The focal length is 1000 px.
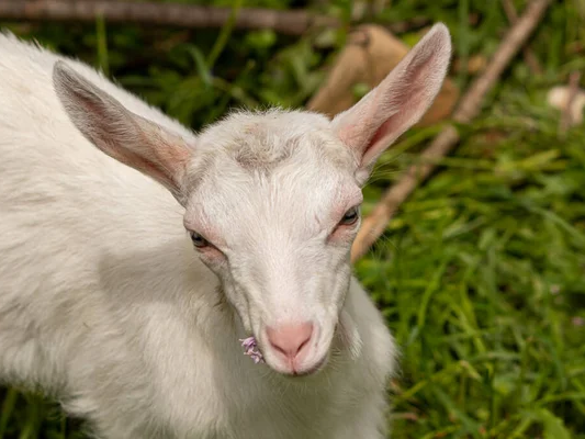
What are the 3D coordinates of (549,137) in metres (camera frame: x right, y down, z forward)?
(1.50, -0.48, 5.79)

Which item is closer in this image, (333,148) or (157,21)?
(333,148)

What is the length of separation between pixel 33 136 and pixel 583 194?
316 cm

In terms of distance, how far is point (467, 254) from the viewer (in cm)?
516

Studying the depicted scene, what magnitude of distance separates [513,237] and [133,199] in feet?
8.33

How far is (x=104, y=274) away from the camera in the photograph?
3.63m

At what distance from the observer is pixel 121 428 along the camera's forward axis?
12.0 feet

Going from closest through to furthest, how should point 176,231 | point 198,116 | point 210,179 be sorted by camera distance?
point 210,179, point 176,231, point 198,116

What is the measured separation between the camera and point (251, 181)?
291 cm

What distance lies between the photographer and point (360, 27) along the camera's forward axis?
6.20 m

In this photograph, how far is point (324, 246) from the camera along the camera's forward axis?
287cm

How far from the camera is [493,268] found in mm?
5088

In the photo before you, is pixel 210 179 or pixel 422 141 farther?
pixel 422 141

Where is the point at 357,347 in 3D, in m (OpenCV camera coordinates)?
(0.21, 0.42, 3.25)

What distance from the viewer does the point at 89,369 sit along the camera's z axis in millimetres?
3714

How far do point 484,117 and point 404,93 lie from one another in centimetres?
298

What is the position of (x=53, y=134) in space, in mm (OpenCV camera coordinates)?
(-891, -317, 3724)

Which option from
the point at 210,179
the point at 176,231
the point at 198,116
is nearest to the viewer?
the point at 210,179

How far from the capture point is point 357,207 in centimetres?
299

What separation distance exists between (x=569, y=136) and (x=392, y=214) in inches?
47.8

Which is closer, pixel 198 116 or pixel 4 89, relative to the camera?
pixel 4 89

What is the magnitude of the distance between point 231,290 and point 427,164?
2882 millimetres

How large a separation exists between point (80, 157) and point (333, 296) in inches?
51.2
